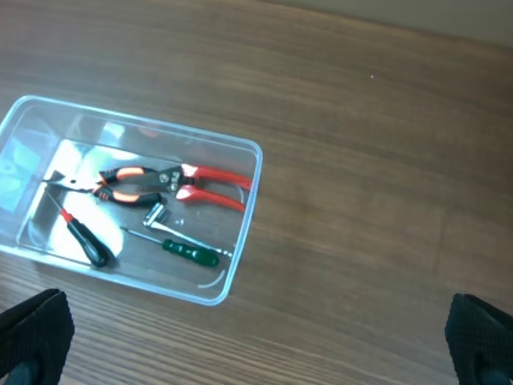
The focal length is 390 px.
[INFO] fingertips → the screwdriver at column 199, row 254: 40.0 cm.
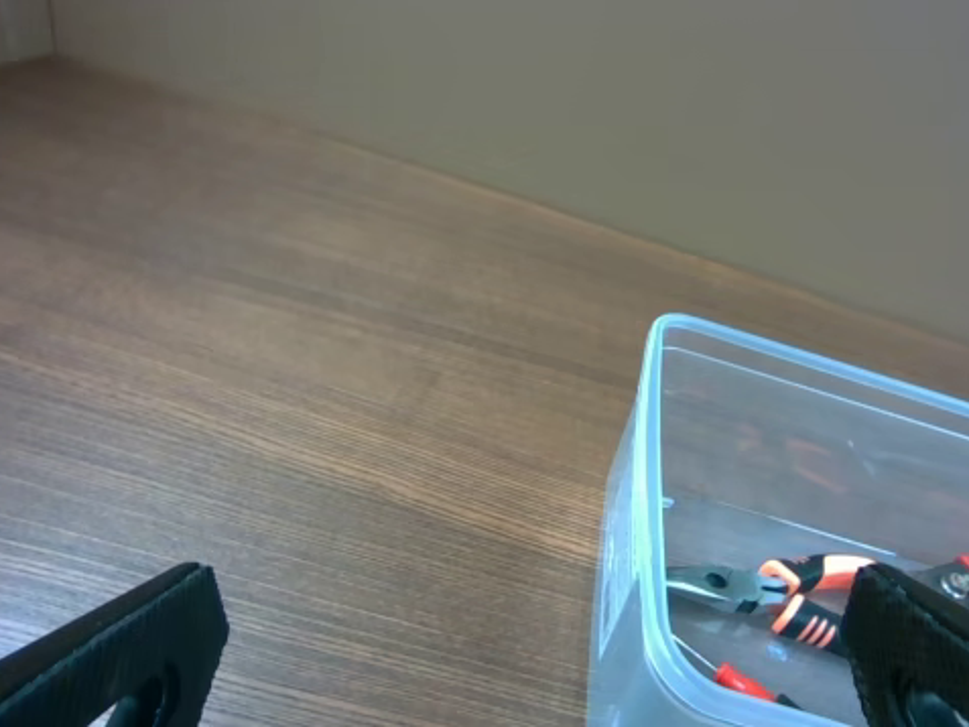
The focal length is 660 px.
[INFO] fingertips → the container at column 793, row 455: 27.6 cm.
